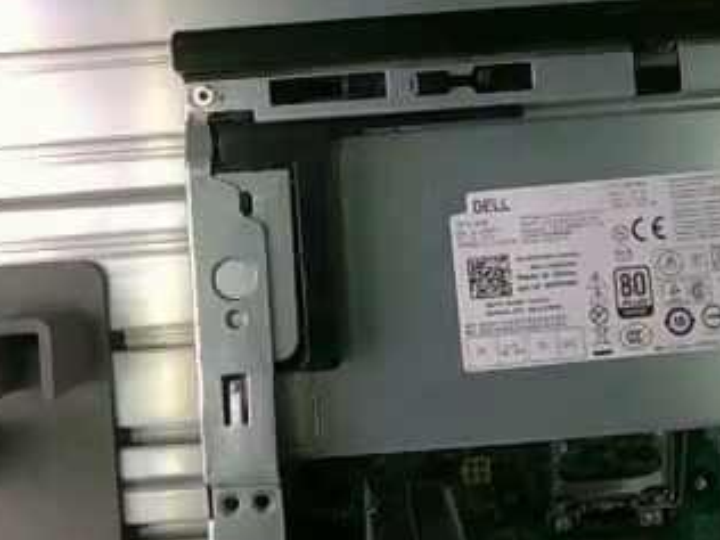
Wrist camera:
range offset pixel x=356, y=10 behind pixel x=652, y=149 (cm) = 15.5
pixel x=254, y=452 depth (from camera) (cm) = 20.5
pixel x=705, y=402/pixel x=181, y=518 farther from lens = pixel x=181, y=518
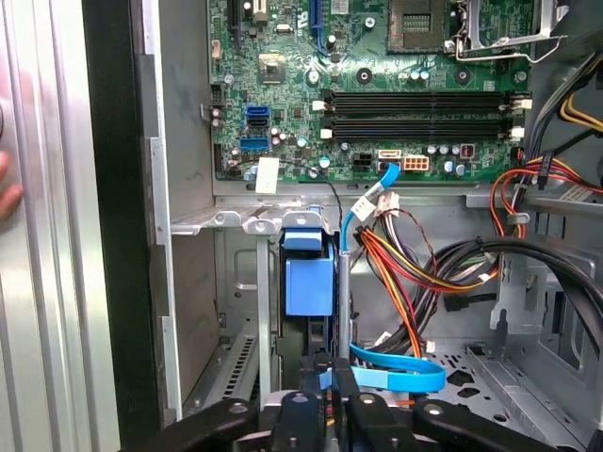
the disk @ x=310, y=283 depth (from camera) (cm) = 17.0
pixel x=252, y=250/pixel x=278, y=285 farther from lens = pixel x=252, y=250
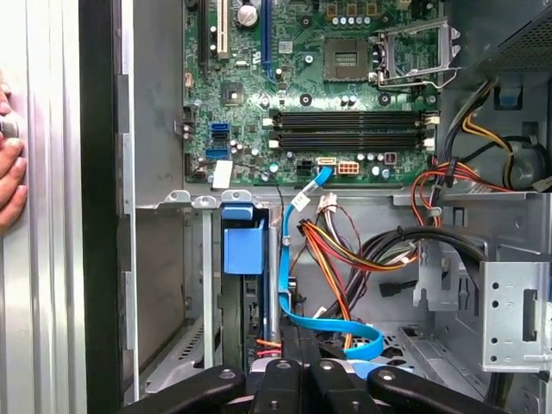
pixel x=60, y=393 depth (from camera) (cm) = 37.9
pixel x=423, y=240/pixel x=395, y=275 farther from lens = pixel x=395, y=275
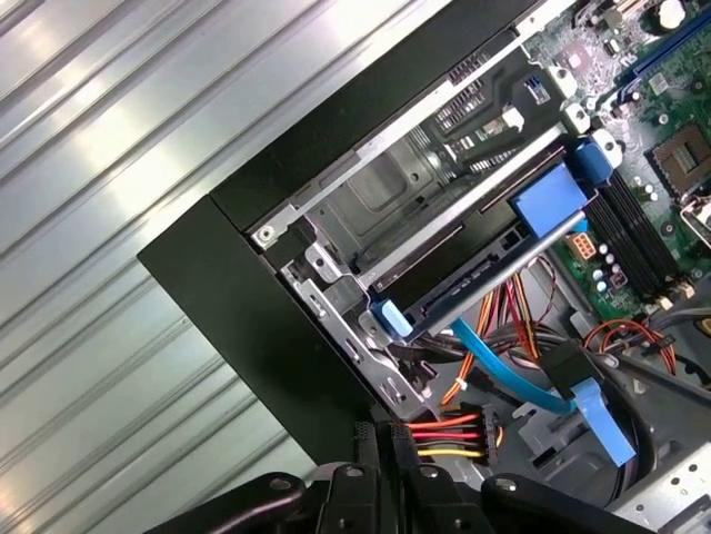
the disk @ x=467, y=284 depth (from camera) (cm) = 19.4
